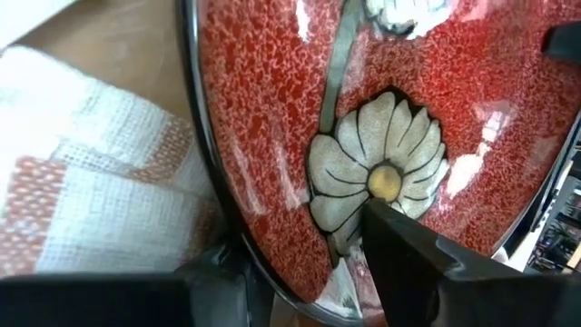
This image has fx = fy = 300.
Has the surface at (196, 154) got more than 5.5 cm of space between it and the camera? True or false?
True.
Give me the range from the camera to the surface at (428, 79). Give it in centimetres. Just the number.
11
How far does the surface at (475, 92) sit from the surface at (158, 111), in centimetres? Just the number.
13
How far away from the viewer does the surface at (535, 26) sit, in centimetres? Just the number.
13
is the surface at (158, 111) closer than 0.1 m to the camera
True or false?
True.
